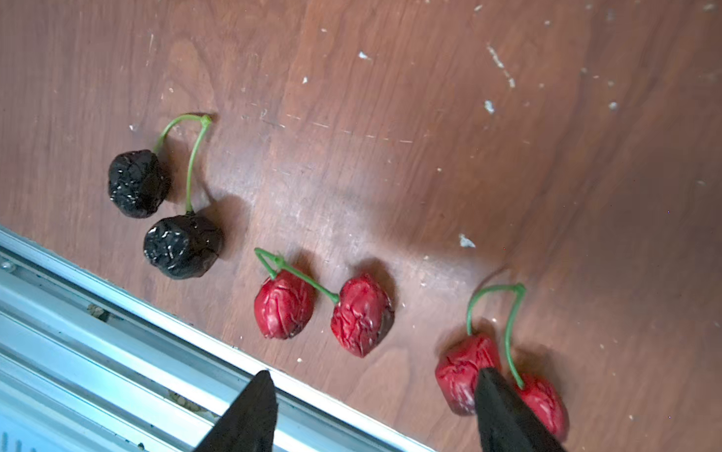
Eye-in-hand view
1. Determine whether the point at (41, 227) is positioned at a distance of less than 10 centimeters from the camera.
No
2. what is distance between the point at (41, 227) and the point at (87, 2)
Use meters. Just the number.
0.123
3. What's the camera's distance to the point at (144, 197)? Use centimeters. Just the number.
15.6
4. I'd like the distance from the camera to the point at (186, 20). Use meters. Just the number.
0.152
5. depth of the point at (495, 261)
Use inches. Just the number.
5.9
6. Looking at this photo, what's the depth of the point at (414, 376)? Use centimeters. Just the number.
17.4
